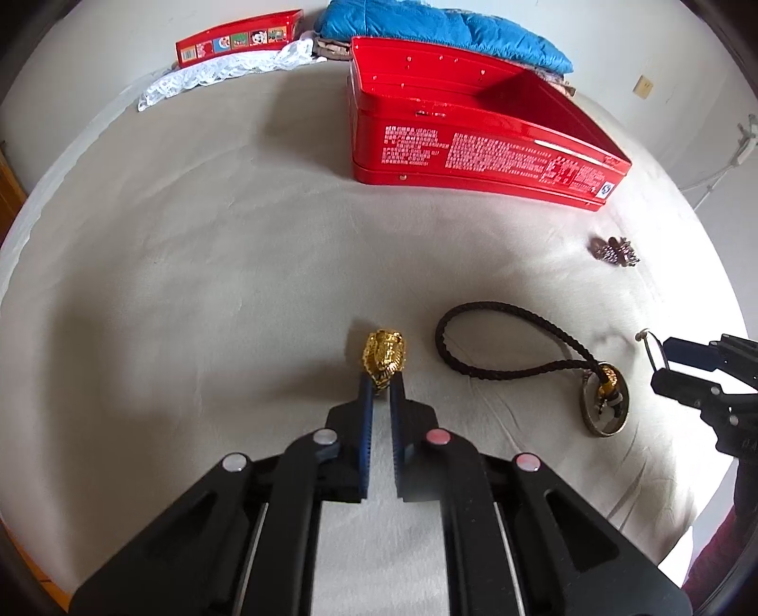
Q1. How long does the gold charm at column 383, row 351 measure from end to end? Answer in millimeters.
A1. 27 mm, roughly.

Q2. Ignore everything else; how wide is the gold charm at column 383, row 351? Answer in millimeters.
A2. About 19 mm, judging by the image.

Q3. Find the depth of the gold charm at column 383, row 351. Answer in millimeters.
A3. Its depth is about 128 mm.

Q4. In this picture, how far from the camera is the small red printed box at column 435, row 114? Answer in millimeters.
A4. Around 140 mm.

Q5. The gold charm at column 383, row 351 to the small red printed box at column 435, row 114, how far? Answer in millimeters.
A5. Somewhere around 137 mm.

